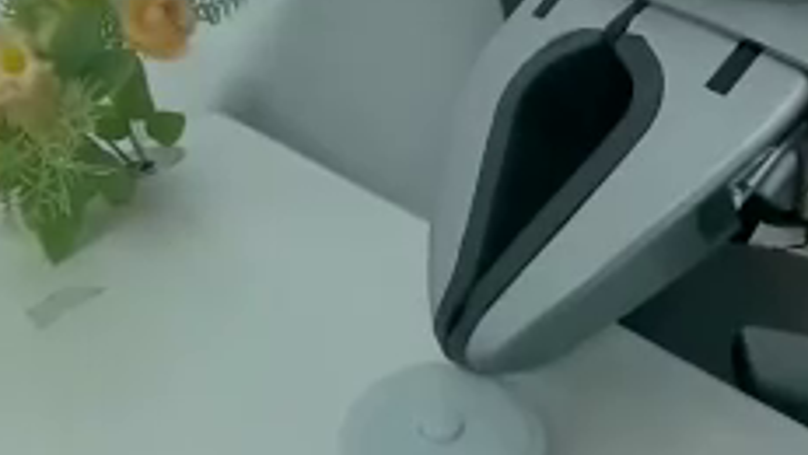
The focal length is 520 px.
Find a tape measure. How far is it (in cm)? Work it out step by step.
Pixel: (438, 442)
Edge pixels: (339, 444), (542, 434)
Apparent size = sqrt((542 - 339)^2 + (444 - 434)^2) = 203 px
Actual size ≈ 5.4 cm
Distance from the camera = focal length * actual size / apparent size = 520 * 5.4 / 203 = 13.8 cm
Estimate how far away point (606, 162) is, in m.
0.12
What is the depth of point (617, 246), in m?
0.11
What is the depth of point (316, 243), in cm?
23.3
